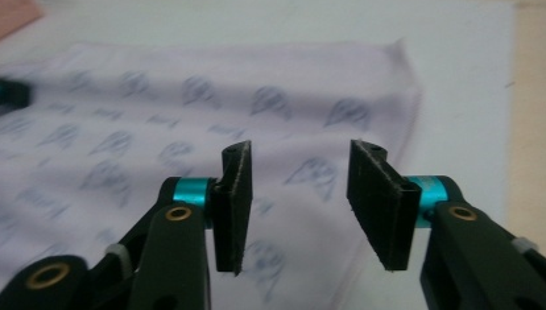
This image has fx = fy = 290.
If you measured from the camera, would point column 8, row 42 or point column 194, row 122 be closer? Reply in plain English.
Measured from the camera, the closer of point column 8, row 42 and point column 194, row 122 is point column 194, row 122.
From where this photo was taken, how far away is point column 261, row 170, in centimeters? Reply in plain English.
Seen from the camera, point column 261, row 170 lies at a depth of 18.2 cm.
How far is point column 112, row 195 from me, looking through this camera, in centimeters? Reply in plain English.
Point column 112, row 195 is at a depth of 18.5 cm.
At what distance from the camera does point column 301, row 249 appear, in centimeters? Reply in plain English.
Point column 301, row 249 is at a depth of 14.8 cm.
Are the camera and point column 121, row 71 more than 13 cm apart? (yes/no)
yes
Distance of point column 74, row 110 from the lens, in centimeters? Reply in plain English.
The picture puts point column 74, row 110 at a depth of 25.0 cm.
